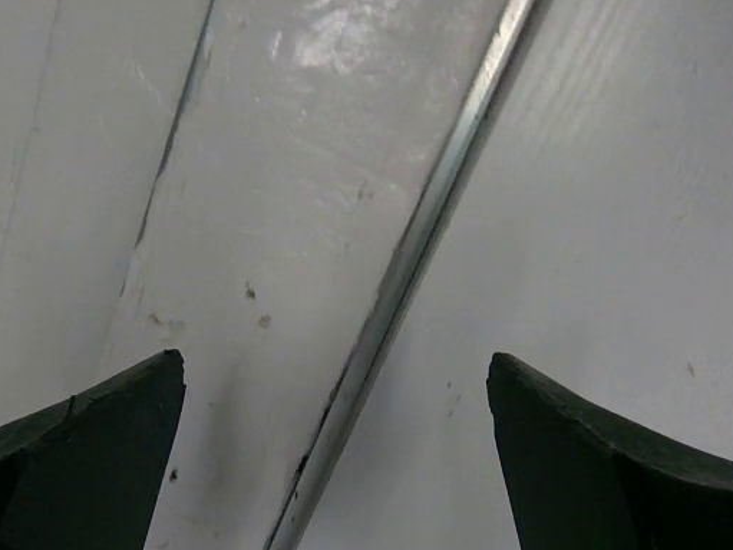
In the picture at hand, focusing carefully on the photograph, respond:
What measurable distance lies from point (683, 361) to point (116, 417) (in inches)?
7.92

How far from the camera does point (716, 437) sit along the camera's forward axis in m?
0.222

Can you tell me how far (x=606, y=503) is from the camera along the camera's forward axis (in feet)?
0.256

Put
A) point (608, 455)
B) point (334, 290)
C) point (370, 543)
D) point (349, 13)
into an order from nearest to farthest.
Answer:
point (608, 455)
point (349, 13)
point (334, 290)
point (370, 543)

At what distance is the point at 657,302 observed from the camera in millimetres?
211

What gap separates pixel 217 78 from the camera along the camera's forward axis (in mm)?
195

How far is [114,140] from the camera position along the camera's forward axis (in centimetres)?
20.8

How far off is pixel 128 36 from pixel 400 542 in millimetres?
225

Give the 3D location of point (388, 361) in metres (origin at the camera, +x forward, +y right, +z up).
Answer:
(0.219, 0.008, -0.034)

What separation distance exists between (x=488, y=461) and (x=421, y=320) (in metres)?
0.066

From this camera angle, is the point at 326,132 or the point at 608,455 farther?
the point at 326,132

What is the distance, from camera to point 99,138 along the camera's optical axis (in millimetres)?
208

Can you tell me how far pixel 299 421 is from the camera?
222 millimetres

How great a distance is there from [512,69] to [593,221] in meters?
0.061

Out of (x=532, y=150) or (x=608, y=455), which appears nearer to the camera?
(x=608, y=455)

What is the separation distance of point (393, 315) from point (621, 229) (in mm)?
89

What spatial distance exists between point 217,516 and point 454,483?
10.0 centimetres

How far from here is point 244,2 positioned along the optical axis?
18.9 centimetres

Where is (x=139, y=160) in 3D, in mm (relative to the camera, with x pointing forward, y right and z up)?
(208, -84, 43)

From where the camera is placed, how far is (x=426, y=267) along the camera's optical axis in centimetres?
21.1

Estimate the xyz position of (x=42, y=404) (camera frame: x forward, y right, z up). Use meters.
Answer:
(0.233, -0.138, -0.055)

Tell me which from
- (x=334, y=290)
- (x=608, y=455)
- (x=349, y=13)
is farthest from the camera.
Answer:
(x=334, y=290)
